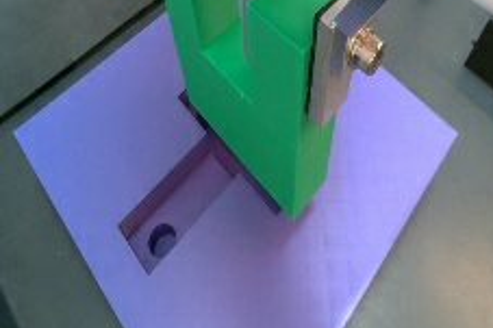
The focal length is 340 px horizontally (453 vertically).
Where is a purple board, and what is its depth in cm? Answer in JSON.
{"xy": [239, 318], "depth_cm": 19.5}
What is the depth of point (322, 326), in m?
0.195
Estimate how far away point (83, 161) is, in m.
0.233
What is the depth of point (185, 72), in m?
0.224
